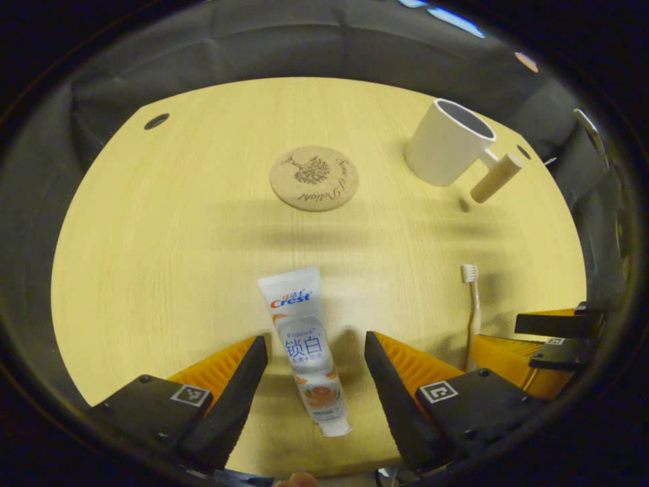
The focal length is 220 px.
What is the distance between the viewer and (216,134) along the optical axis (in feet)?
0.715

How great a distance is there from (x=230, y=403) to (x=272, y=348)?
8.5 centimetres

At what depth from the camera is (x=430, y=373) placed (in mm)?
86

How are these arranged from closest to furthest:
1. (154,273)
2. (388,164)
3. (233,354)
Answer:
1. (233,354)
2. (154,273)
3. (388,164)

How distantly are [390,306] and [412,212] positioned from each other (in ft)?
0.344

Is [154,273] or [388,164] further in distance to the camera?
[388,164]

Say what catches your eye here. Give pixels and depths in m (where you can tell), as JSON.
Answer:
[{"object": "desk", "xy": [158, 223], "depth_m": 0.171}, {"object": "coaster", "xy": [314, 178]}, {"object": "toothpaste", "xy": [303, 345]}]

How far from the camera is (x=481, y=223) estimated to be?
210 mm

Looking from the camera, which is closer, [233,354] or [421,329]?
[233,354]

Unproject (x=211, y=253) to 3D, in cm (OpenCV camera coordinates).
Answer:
(-9.7, 1.0, 16.8)

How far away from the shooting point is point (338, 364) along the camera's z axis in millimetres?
148

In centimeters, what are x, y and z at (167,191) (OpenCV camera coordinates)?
(-16.8, -6.5, 18.4)

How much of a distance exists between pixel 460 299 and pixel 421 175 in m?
0.155

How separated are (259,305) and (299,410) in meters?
0.112

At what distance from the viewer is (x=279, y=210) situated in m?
0.189

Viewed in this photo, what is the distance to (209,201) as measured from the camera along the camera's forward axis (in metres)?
0.185

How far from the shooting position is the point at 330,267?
17.5 cm

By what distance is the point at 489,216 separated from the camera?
0.216 meters
